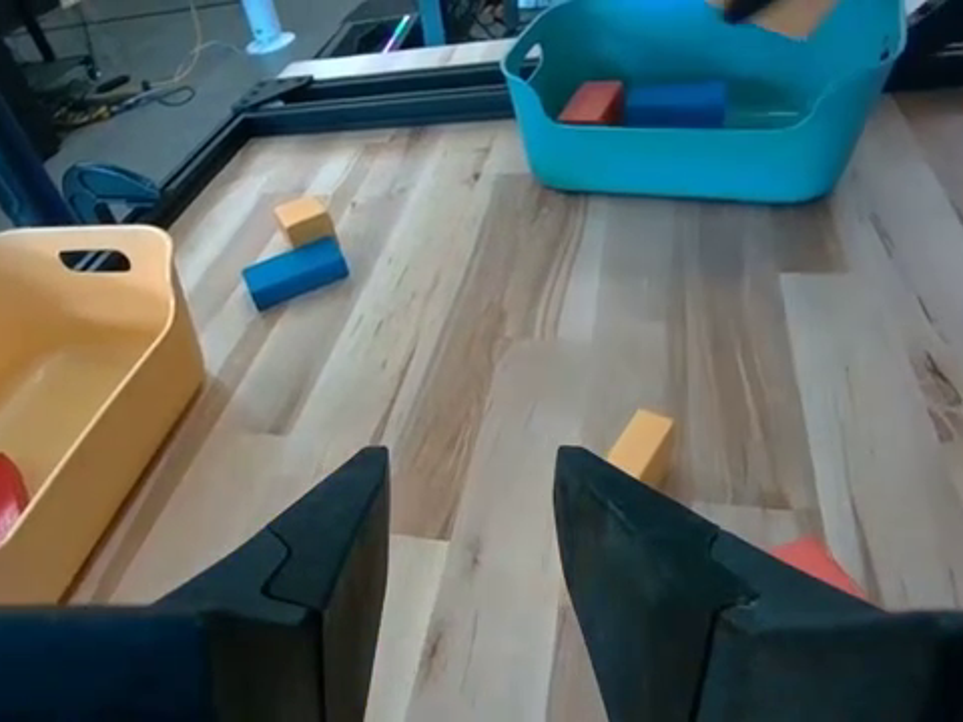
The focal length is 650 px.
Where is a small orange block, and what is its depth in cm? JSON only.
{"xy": [305, 223], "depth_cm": 40.2}
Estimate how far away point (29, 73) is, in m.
3.769
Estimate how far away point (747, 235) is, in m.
0.353
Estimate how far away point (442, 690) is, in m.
0.214
